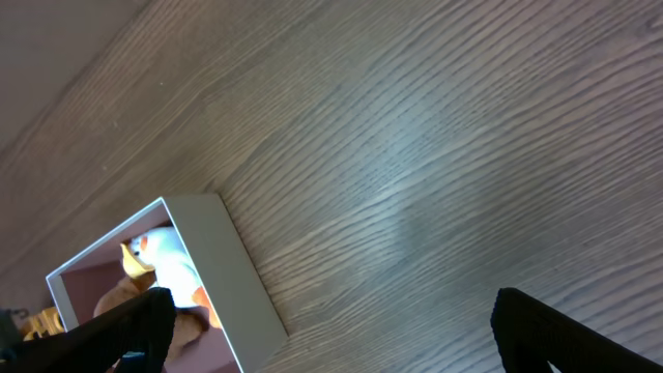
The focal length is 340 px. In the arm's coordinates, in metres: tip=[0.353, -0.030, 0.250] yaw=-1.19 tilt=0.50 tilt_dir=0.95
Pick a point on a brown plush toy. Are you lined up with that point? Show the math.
Brown plush toy: at (130, 288)
Going straight down, the gripper lands at: (401, 216)
Error right in the image ≈ -0.300 m
Error up in the image ≈ -0.089 m
Image right, in the arm's axes = (cos(yaw), sin(yaw)) = (cos(-1.19), sin(-1.19)) = (0.372, -0.928)
Image up, in the arm's axes = (-sin(yaw), cos(yaw)) = (0.928, 0.372)
Move = error right × image right + error up × image up = -0.300 × (0.372, -0.928) + (-0.089) × (0.928, 0.372) = (-0.194, 0.245) m
New position = tip + move = (0.353, -0.030) + (-0.194, 0.245) = (0.159, 0.215) m
Distance to move = √((-0.194)² + 0.245²) = 0.313 m
Lined up (within 0.02 m)? 0.313 ≥ 0.02, so no
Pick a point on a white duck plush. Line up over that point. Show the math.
White duck plush: at (155, 253)
Going straight down, the gripper lands at: (401, 216)
Error right in the image ≈ -0.263 m
Error up in the image ≈ -0.046 m
Image right, in the arm's axes = (cos(yaw), sin(yaw)) = (cos(-1.19), sin(-1.19)) = (0.372, -0.928)
Image up, in the arm's axes = (-sin(yaw), cos(yaw)) = (0.928, 0.372)
Move = error right × image right + error up × image up = -0.263 × (0.372, -0.928) + (-0.046) × (0.928, 0.372) = (-0.141, 0.227) m
New position = tip + move = (0.353, -0.030) + (-0.141, 0.227) = (0.212, 0.197) m
Distance to move = √((-0.141)² + 0.227²) = 0.267 m
Lined up to begin with (within 0.02 m)? 0.267 ≥ 0.02, so no
